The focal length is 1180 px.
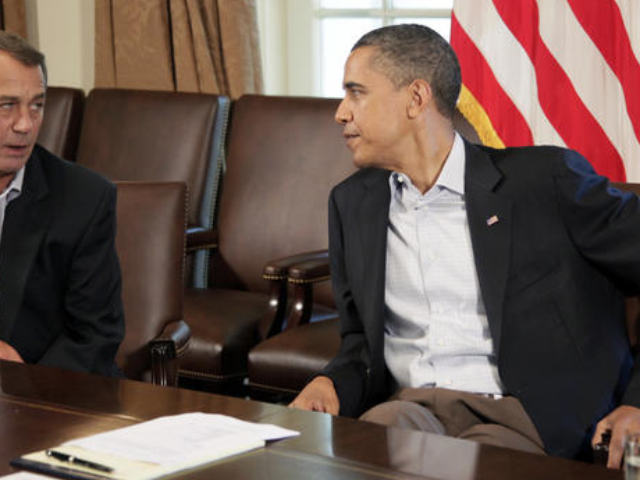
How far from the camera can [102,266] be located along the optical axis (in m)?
2.52

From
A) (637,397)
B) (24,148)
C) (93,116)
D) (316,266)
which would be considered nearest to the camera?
(637,397)

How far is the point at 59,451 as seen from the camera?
150 cm

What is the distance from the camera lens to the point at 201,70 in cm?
453

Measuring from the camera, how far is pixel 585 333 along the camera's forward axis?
7.35 feet

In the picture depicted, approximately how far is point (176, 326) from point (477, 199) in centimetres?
81

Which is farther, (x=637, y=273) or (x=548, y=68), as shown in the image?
(x=548, y=68)

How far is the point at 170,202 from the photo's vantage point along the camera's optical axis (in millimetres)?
2793

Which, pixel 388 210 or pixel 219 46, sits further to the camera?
pixel 219 46

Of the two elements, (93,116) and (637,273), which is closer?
(637,273)

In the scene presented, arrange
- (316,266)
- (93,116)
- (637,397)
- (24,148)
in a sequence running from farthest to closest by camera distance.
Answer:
(93,116)
(316,266)
(24,148)
(637,397)

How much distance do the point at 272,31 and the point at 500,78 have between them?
139 cm

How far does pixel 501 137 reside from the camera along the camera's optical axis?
362 centimetres

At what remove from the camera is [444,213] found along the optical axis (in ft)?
7.84

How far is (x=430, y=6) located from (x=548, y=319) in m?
2.44

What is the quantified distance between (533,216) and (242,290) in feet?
6.15

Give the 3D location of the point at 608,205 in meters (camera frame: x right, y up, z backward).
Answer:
(0.53, 0.06, -2.21)

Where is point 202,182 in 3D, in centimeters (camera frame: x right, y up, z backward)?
(-42, 20, -417)

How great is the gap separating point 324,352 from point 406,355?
80 cm

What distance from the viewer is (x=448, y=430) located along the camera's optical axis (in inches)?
87.9

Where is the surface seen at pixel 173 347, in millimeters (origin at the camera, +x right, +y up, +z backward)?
(-328, -240, -2633)

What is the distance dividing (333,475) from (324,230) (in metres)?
2.43

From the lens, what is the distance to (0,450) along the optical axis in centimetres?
155
